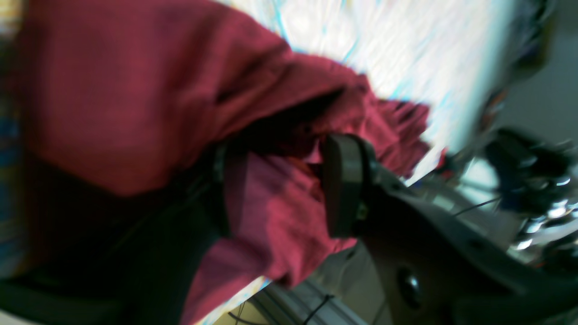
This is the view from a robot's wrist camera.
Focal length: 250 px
The nearer to the camera, of the table at (406, 49) and the spot at (104, 17), is the spot at (104, 17).
Of the spot at (266, 24) and the spot at (34, 175), the one nearer the lens is the spot at (34, 175).
The camera sees the spot at (122, 36) at a depth of 0.09m.
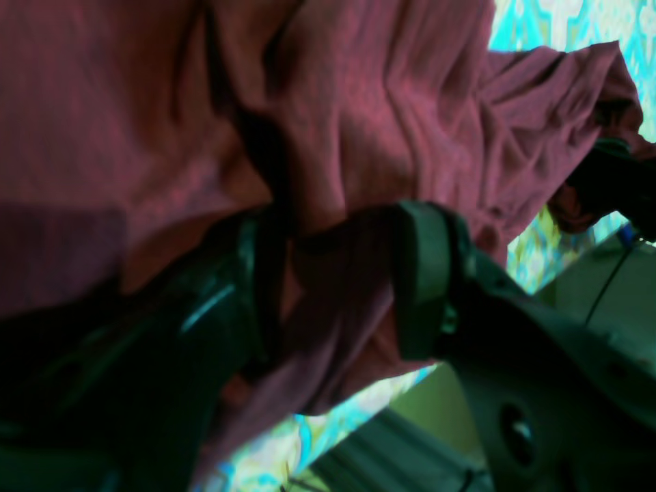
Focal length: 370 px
The nearer to the camera, of the spot at (255, 458) and the spot at (536, 255), is the spot at (255, 458).
Of the spot at (611, 32) and the spot at (638, 71), the one nearer the lens is the spot at (611, 32).
The camera sees the spot at (427, 458) at a depth of 0.26m.
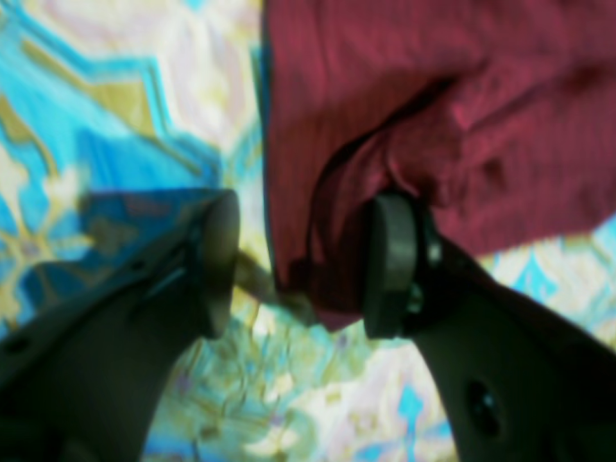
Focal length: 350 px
Of the t-shirt at (470, 115) and the spot at (591, 249), the one nearer the lens is the t-shirt at (470, 115).
The camera sees the spot at (133, 164) at a depth of 0.11m.
